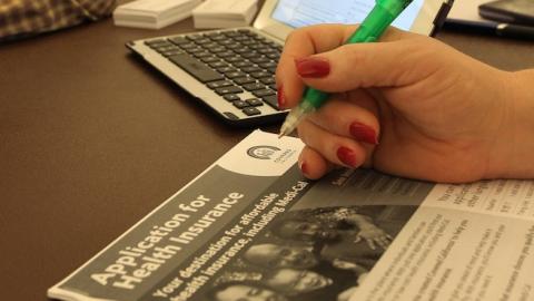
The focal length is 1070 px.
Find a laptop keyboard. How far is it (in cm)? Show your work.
Pixel: (227, 65)
Opposite edges: (146, 40), (275, 83)
Size in the image = √((275 − 146)² + (83 − 40)²) = 136 px
Actual size ≈ 15.0 cm
Depth = focal length × actual size ÷ size in the image = 1070 × 15.0 ÷ 136 = 118.0 cm
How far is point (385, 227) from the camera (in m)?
0.81
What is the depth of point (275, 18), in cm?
130.3
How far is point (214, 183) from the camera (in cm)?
89.4
